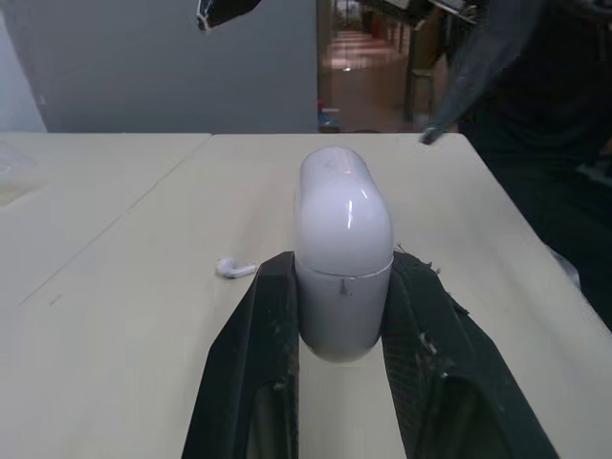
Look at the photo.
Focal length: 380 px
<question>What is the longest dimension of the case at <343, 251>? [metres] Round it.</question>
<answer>0.05 metres.</answer>
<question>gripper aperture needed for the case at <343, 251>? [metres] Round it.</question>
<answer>Something like 0.02 metres.</answer>
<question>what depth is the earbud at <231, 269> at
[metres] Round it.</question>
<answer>I'd say 0.28 metres.</answer>
